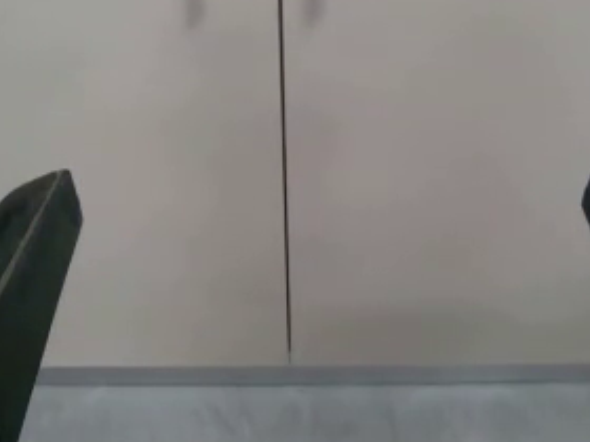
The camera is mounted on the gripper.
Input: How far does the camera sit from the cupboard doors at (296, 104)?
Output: Measured from the camera, the cupboard doors at (296, 104) is 0.498 metres away.
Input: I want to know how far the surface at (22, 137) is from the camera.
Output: The distance between the lens and the surface at (22, 137) is 0.509 metres.
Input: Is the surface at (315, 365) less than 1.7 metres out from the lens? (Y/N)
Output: Y
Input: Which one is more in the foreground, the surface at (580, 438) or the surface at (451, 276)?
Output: Between the surface at (580, 438) and the surface at (451, 276), the one that comes first in depth is the surface at (451, 276).
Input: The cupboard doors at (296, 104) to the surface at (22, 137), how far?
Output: distance from the cupboard doors at (296, 104) to the surface at (22, 137) is roughly 0.205 metres
